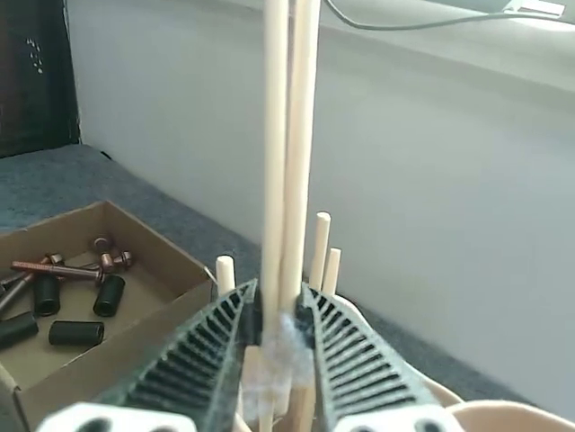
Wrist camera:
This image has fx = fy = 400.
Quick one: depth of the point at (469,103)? 11.5 inches
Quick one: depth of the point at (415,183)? 13.2 inches
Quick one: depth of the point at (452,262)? 13.5 inches
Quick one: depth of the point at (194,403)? 3.2 inches
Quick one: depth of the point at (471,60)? 10.1 inches
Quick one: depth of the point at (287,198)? 4.3 inches
